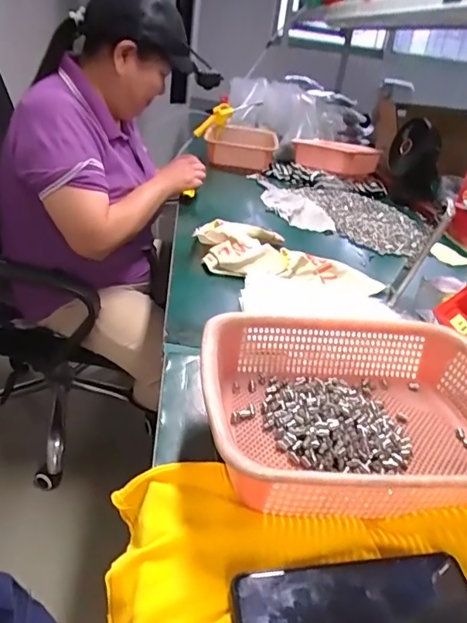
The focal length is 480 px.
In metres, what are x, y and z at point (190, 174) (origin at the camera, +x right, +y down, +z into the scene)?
(-0.091, -0.290, 1.010)

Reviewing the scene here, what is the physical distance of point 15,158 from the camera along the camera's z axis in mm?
882

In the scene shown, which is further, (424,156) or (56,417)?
(56,417)

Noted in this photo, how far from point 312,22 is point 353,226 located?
4.994 feet

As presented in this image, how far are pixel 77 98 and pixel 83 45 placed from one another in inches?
7.05

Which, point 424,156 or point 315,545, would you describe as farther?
point 424,156

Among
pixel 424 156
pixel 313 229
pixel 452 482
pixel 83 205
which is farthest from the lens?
pixel 424 156

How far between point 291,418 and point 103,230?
2.052 ft

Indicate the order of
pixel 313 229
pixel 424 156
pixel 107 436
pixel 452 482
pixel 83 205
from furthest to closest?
pixel 107 436 > pixel 424 156 > pixel 313 229 > pixel 83 205 > pixel 452 482

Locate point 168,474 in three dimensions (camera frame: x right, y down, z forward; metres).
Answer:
(-0.053, 0.134, 0.391)

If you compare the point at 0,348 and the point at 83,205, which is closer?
the point at 83,205

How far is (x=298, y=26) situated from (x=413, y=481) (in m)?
2.219

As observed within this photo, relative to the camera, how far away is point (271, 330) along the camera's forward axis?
50.4cm

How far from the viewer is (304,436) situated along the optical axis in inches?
16.92

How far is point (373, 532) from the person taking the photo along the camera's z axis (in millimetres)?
370

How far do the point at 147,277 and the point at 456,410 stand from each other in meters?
0.819

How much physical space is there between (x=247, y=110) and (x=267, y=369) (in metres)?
1.233

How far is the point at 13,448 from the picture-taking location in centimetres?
143.2

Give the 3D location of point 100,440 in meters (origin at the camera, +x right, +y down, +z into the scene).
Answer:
(-0.365, 0.356, 1.315)

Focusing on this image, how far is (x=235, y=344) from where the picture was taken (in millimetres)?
498

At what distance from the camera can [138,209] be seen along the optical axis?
95.3cm

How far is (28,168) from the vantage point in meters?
0.861

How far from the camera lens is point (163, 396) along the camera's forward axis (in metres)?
0.479
